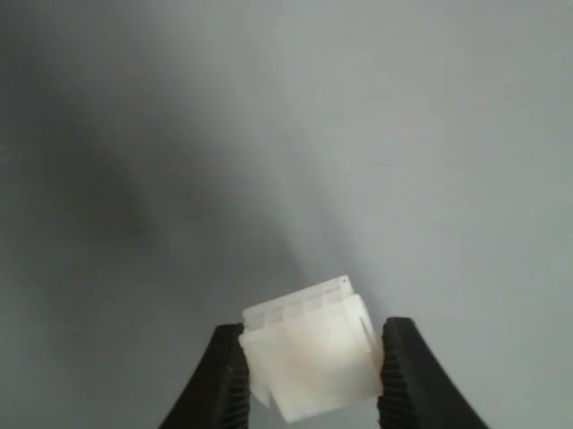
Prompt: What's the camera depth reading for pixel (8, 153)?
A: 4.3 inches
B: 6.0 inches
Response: B: 6.0 inches

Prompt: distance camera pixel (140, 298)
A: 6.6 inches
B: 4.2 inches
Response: A: 6.6 inches

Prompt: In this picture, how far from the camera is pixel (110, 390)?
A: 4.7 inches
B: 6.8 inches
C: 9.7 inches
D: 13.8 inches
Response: B: 6.8 inches

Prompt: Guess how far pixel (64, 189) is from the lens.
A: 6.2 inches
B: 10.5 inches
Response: A: 6.2 inches

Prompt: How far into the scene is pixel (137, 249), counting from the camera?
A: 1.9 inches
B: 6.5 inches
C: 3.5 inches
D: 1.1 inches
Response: B: 6.5 inches

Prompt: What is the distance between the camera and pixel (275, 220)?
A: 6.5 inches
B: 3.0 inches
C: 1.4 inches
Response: A: 6.5 inches

